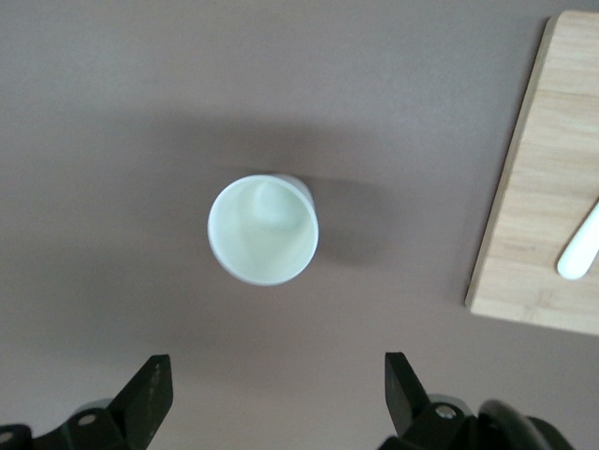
### Who is nearer to the camera, the spot at pixel column 411, row 104 or the spot at pixel column 375, row 373?
The spot at pixel column 411, row 104

### Kindly provide the distance between the spot at pixel column 411, row 104 and the spot at pixel column 289, row 212.
13.3 centimetres

### please estimate depth for the spot at pixel column 217, row 133
30.7 centimetres

